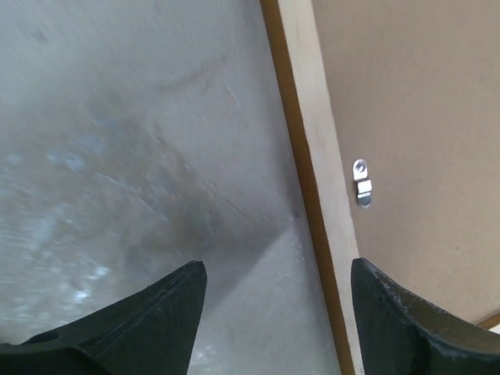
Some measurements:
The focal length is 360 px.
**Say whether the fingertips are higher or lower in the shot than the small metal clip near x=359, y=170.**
lower

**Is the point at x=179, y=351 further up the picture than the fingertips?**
no

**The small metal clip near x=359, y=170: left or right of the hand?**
right

